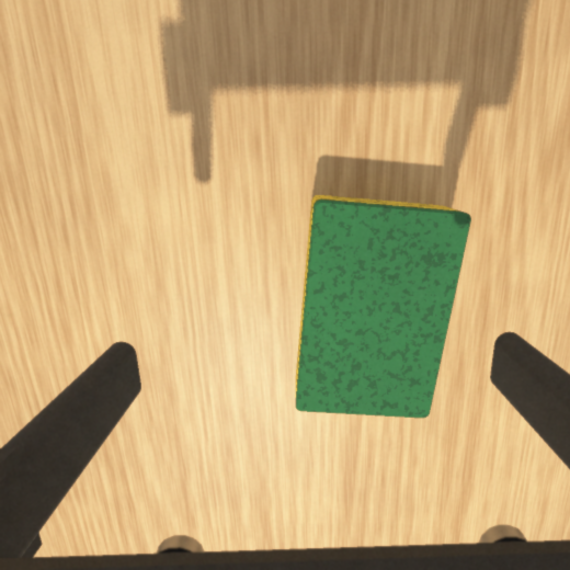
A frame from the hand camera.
Operator: Suppose you drive the end effector forward by 4 in. Would you still come up short of the sponge?
A: No
B: Yes
Robot: A
Operator: how much to move the arm left or right and up or down so it lines up with the spot at column 353, row 123
A: right 0.8 in and down 3.0 in
B: left 0.8 in and up 3.0 in
C: right 0.8 in and up 3.0 in
D: left 0.8 in and down 3.0 in
Robot: C
Operator: Is the target, the sponge, left or right of where the fingers are?
A: right
B: left
Robot: A
